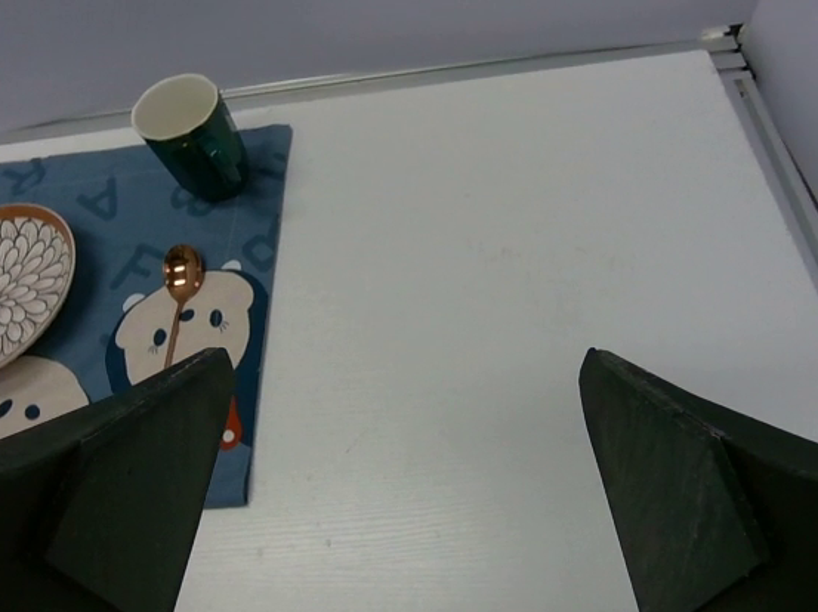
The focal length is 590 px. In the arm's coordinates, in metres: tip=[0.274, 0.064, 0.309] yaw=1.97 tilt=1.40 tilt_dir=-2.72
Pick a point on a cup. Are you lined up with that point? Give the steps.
Cup: at (193, 136)
Where the gripper would land, going straight down: (471, 530)
Gap right in the image ≈ -0.221 m
Gap up in the image ≈ 0.315 m
Image right, in the arm's axes = (cos(yaw), sin(yaw)) = (cos(1.97), sin(1.97)) = (-0.389, 0.921)
Image up, in the arm's axes = (-sin(yaw), cos(yaw)) = (-0.921, -0.389)
Move = gap right × image right + gap up × image up = -0.221 × (-0.389, 0.921) + 0.315 × (-0.921, -0.389) = (-0.204, -0.326) m
Target = tip + move = (0.274, 0.064) + (-0.204, -0.326) = (0.070, -0.262) m
Distance to move = √((-0.204)² + (-0.326)²) = 0.385 m
Lined up (within 0.02 m)? 0.385 ≥ 0.02, so no
